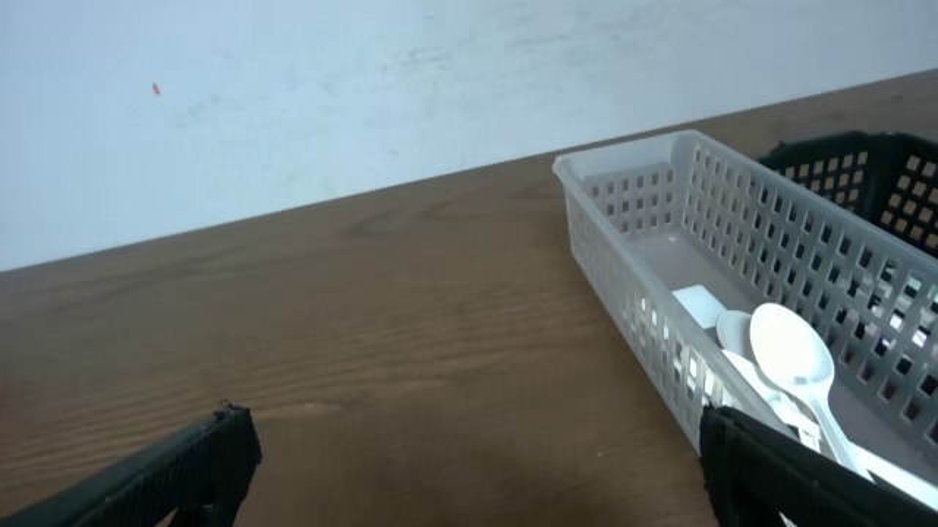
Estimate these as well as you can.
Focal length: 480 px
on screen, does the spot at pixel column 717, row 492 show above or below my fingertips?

Below

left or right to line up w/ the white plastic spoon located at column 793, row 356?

right

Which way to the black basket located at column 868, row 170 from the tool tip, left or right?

right

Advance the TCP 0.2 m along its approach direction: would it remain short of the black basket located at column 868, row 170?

Yes

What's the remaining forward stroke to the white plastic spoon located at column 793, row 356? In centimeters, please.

14.9

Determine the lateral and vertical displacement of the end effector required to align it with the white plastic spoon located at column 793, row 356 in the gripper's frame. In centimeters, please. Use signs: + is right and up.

18.4, -9.5

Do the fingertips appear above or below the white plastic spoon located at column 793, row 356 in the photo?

Below

